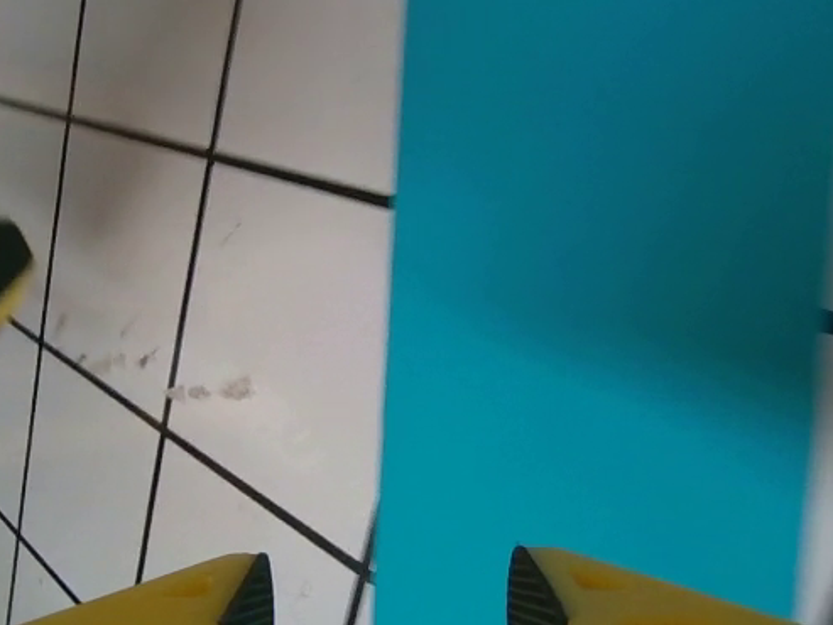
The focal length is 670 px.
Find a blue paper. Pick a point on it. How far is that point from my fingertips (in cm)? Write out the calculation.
Where the fingertips would meet: at (391, 584), depth ≈ 9.3 cm
Blue paper: at (622, 90), depth ≈ 13.8 cm
Forward = object depth − fingertip depth = 13.8 − 9.3 = 4.5 cm
Right of the fingertips ≈ 4.9 cm
Down from the fingertips ≈ -8.6 cm
Total distance = √(forward² + right² + down²) = √(4.5² + 4.9² + (-8.6)²) = 10.9 cm
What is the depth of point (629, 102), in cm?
13.7
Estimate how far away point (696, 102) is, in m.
0.129
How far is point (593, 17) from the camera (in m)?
0.141
